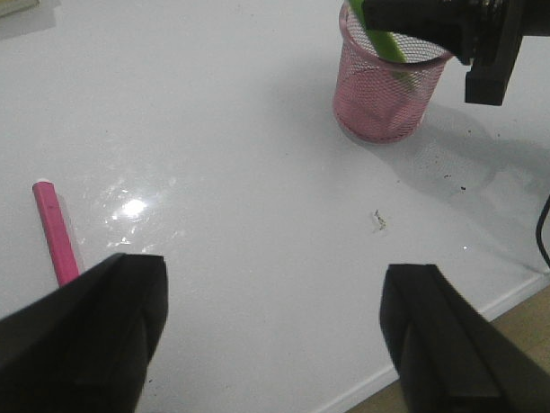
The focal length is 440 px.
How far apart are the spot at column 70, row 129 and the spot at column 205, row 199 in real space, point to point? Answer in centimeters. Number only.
14.6

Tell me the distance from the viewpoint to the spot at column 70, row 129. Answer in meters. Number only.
0.400

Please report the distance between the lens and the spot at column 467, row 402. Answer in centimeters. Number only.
7.1

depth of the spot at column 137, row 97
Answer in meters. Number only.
0.412

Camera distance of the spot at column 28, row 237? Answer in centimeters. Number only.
35.5

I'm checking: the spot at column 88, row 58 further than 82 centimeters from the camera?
No

